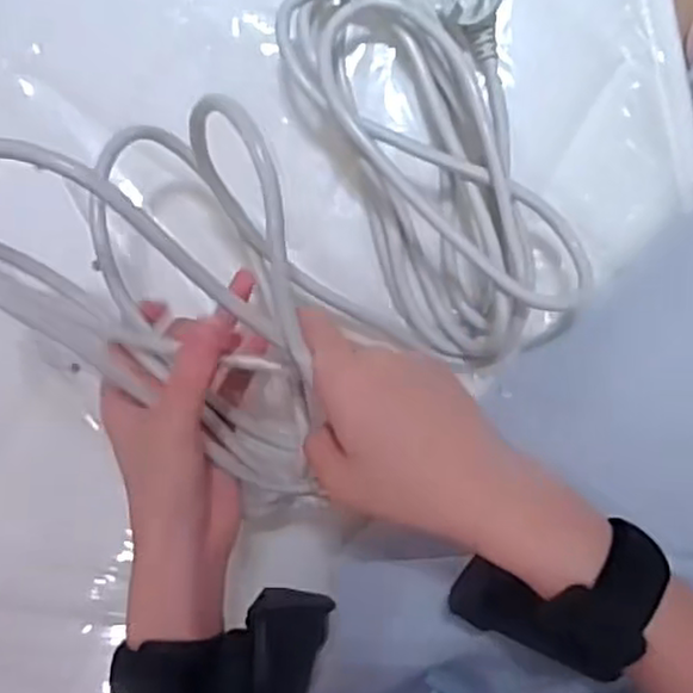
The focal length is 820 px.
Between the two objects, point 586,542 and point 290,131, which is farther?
point 290,131

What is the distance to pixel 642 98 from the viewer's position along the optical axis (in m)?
0.477

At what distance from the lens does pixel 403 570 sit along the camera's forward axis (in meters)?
0.421

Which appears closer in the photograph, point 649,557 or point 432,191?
point 649,557

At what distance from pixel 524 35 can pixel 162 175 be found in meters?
0.224

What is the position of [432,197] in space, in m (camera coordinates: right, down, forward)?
(0.048, -0.084, 0.463)

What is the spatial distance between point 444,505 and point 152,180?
0.269m

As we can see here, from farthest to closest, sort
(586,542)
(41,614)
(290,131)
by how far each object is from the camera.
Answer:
(41,614), (290,131), (586,542)

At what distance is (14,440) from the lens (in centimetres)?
49.3

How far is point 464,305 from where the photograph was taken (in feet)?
1.524

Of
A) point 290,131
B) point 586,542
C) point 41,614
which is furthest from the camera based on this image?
point 41,614

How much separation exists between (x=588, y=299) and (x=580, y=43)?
0.147 m

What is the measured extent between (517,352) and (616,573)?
6.61 inches

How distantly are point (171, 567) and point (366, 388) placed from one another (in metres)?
0.115

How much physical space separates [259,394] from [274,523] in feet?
0.276

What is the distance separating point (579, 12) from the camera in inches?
18.42

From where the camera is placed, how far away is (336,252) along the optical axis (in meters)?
0.467

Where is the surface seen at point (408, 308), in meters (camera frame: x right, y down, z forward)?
(0.035, -0.022, 0.462)

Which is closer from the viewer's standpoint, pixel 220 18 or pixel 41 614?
pixel 220 18

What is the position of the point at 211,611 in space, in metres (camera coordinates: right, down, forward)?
(-0.062, 0.121, 0.371)

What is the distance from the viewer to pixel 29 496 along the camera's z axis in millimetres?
499

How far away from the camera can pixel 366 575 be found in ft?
1.404

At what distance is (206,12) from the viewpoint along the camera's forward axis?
463 millimetres
